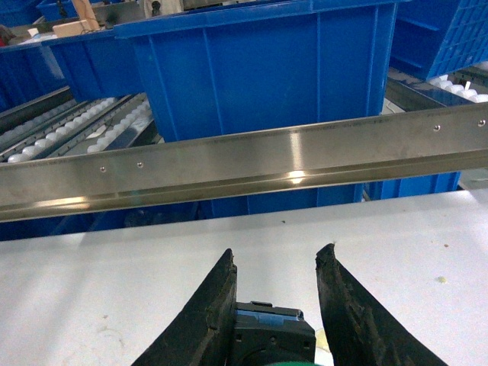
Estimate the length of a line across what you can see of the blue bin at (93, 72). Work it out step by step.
Actual size ≈ 16.7 cm
Edge pixels: (87, 34), (98, 97)
Size in the image = √((98 − 87)² + (97 − 34)²) = 64 px
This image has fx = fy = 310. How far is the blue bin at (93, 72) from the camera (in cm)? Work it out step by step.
Distance = focal length × actual size ÷ size in the image = 310 × 16.7 ÷ 64 = 80.9 cm
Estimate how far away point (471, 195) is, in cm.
50.9
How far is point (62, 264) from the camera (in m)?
0.515
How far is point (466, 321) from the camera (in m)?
0.359
